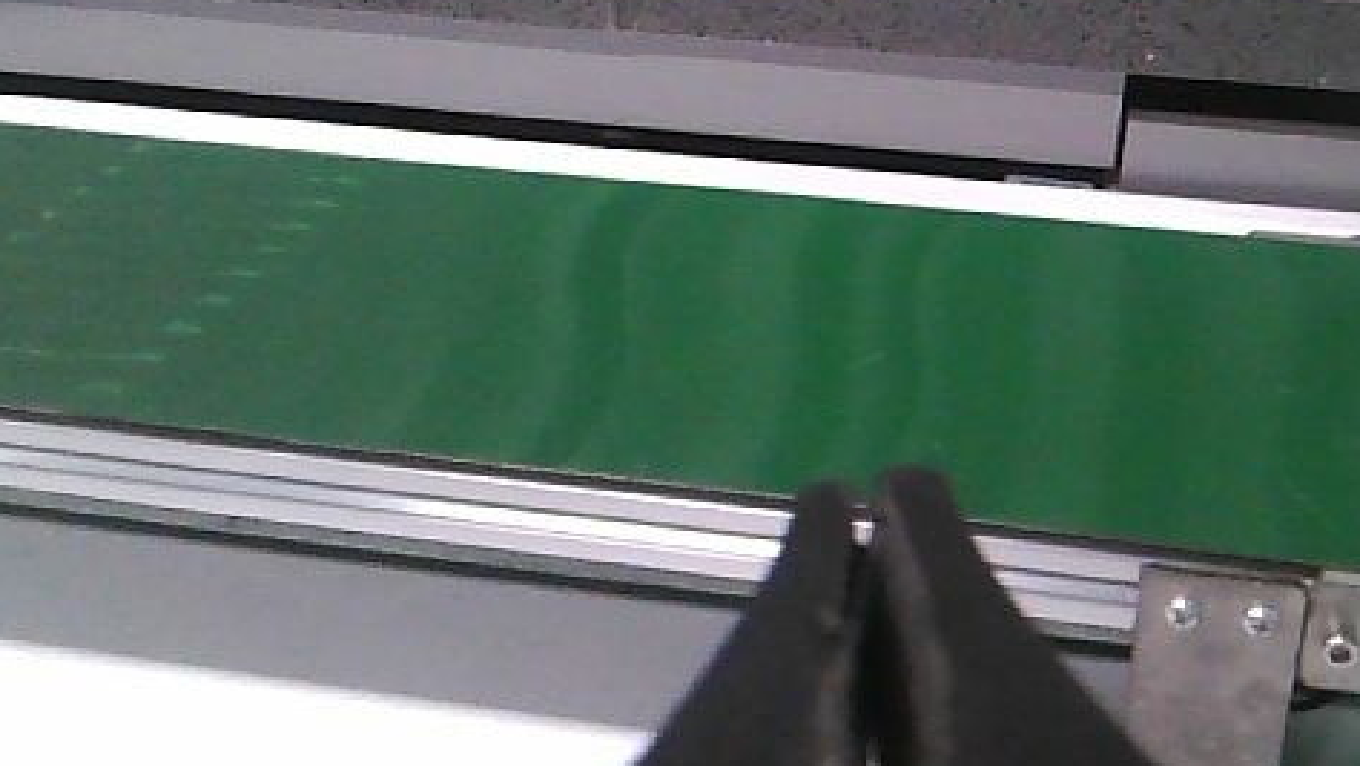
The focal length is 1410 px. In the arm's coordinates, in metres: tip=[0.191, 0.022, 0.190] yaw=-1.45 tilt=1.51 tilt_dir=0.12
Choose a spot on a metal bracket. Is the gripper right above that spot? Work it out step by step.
Metal bracket: pixel (1215, 626)
Spot straight below the gripper: below the image
Offset right in the image ≈ 0.075 m
Offset up in the image ≈ 0.140 m
Image right, in the arm's axes = (cos(yaw), sin(yaw)) = (cos(-1.45), sin(-1.45)) = (0.121, -0.993)
Image up, in the arm's axes = (-sin(yaw), cos(yaw)) = (0.993, 0.121)
Move = offset right × image right + offset up × image up = 0.075 × (0.121, -0.993) + 0.140 × (0.993, 0.121) = (0.148, -0.058) m
Goal = tip + move = (0.191, 0.022) + (0.148, -0.058) = (0.339, -0.036) m
Length of the move = √(0.148² + (-0.058)²) = 0.159 m
Lined up (within 0.02 m)? 0.159 ≥ 0.02, so no
